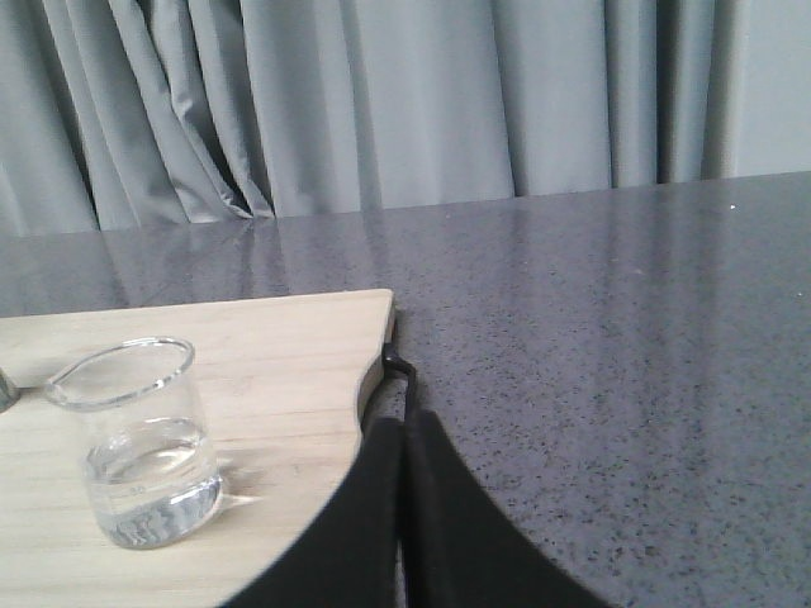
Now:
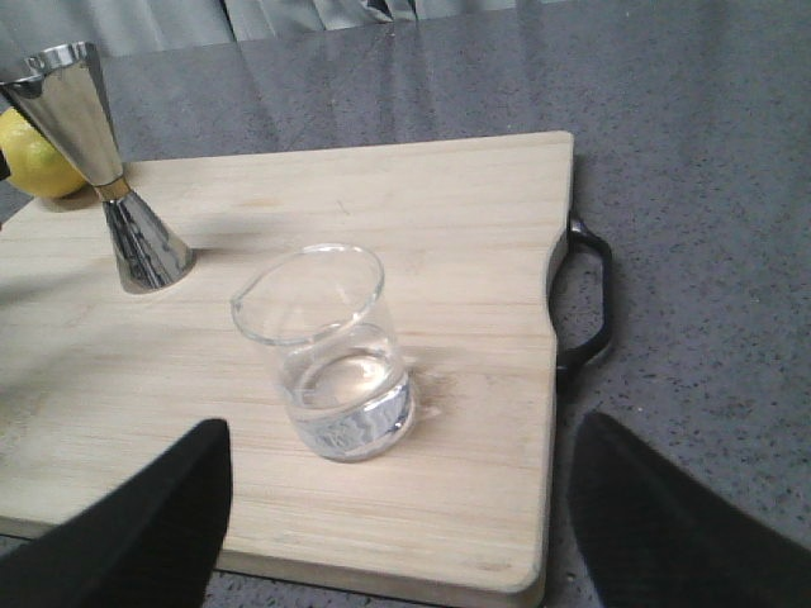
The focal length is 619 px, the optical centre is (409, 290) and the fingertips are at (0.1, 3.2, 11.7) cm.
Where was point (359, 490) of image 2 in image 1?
[156, 571]
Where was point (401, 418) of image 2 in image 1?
[207, 510]
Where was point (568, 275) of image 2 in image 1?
[382, 395]
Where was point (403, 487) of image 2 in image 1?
[201, 562]
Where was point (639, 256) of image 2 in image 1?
[441, 379]
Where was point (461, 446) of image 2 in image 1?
[263, 523]
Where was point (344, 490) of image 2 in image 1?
[140, 573]
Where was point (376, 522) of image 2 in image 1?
[169, 595]
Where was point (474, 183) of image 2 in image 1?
[305, 325]
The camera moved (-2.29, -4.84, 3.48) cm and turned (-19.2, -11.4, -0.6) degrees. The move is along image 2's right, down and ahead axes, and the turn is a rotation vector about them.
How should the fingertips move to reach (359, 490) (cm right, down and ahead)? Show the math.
Same point in image 1: (156, 571)
Lens distortion: small
With the camera's turn undone = (156, 571) rotated by (19.2, 11.4, 0.6) degrees = (304, 336)
Parallax in y = 336 - 490 = -154 px
Pixels from centre = 336 - 290 = 46 px
Depth = (focal length · move down - pixels from centre · move ahead) / parallax = (619 · (-4.84) - 46 · 3.48) / (-154) = (-2995.96 - 160.08) / (-154) = -3156.04 / (-154) = 20.5 cm
Right of the camera = (x - centre x) · depth / focal length = (359 - 409) · 20.5 / 619 = -1.7 cm
Down from the camera = (y - centre y) · depth / focal length = (490 - 290) · 20.5 / 619 = 6.6 cm
Offset = (right, down, depth) - fingertips = (-1.7, 6.6, 20.5) - (0.1, 3.2, 11.7) = (-1.8, 3.4, 8.8) cm
If I closed now, would that point be between the fingertips? no
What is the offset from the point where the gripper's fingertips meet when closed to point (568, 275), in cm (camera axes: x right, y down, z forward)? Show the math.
Same point in image 1: (382, 395)
Lens distortion: small
With the camera's turn undone = (382, 395) rotated by (19.2, 11.4, 0.6) degrees = (507, 185)
Parallax in y = 185 - 275 = -90 px
Pixels from centre = 185 - 290 = -105 px
Depth = (focal length · move down - pixels from centre · move ahead) / parallax = (619 · (-4.84) - (-105) · 3.48) / (-90) = (-2995.96 - (-365.4)) / (-90) = -2630.56 / (-90) = 29.2 cm
Right of the camera = (x - centre x) · depth / focal length = (568 - 409) · 29.2 / 619 = 7.5 cm
Down from the camera = (y - centre y) · depth / focal length = (275 - 290) · 29.2 / 619 = -0.7 cm
Offset = (right, down, depth) - fingertips = (7.5, -0.7, 29.2) - (0.1, 3.2, 11.7) = (7.4, -3.9, 17.5) cm
If I closed now, would that point be between the fingertips? no
